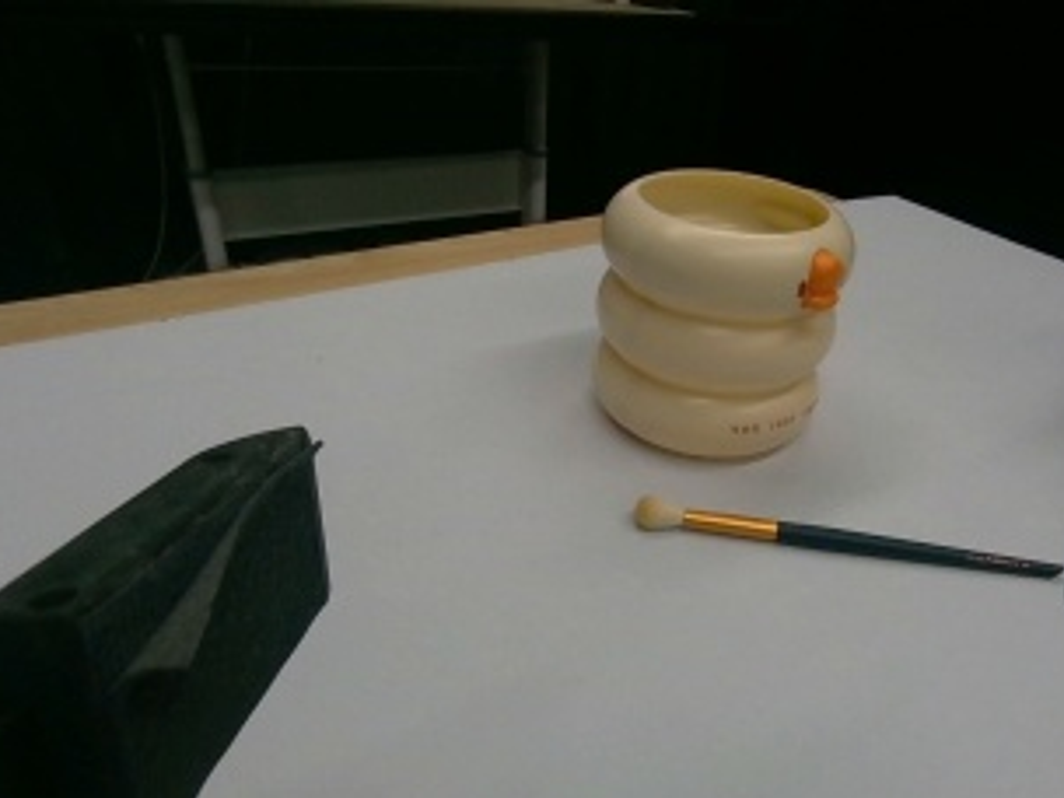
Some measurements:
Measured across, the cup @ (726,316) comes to 95mm.
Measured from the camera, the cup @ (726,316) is 284mm away.
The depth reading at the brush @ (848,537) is 285mm.
